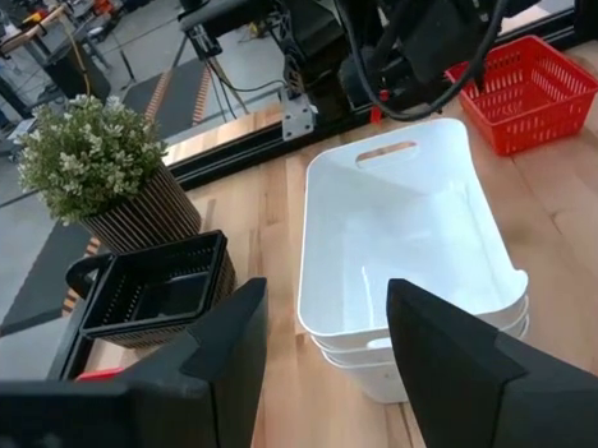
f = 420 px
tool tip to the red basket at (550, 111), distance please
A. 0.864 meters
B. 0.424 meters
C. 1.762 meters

B. 0.424 meters

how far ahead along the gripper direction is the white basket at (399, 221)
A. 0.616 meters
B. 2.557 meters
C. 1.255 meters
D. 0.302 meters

D. 0.302 meters

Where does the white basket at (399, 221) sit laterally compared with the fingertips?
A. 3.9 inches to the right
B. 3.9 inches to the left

A. 3.9 inches to the right

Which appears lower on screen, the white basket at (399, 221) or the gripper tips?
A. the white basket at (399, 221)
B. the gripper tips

B. the gripper tips

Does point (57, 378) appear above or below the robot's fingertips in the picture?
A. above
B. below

B. below

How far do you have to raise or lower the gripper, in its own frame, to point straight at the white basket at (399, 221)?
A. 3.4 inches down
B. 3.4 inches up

A. 3.4 inches down

